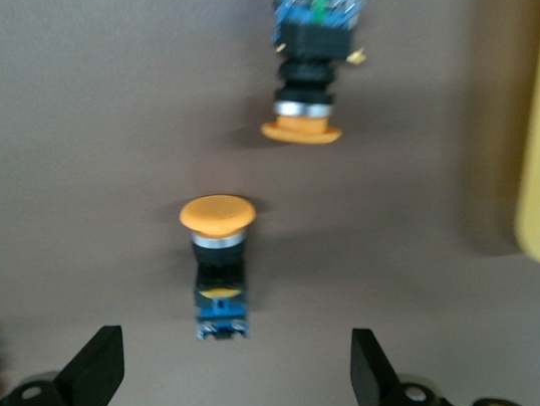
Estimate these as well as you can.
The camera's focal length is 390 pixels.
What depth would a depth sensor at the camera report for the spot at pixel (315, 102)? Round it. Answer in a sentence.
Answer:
From the lens, the spot at pixel (315, 102) is about 18 cm away.
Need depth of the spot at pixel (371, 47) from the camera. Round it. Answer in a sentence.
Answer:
The spot at pixel (371, 47) lies at roughly 20 cm from the camera.
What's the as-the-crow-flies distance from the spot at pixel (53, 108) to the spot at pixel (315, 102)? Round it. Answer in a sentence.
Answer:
The Euclidean distance from the spot at pixel (53, 108) to the spot at pixel (315, 102) measures 13 cm.
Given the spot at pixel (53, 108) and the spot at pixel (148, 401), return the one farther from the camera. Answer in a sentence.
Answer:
Between the spot at pixel (53, 108) and the spot at pixel (148, 401), the greater distance from the camera belongs to the spot at pixel (148, 401).
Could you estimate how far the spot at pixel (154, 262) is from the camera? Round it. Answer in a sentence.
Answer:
From the viewpoint of this photo, the spot at pixel (154, 262) is 24 cm away.
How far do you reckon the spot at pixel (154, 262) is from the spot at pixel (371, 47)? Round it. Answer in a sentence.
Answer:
As the crow flies, the spot at pixel (154, 262) to the spot at pixel (371, 47) is 17 cm.
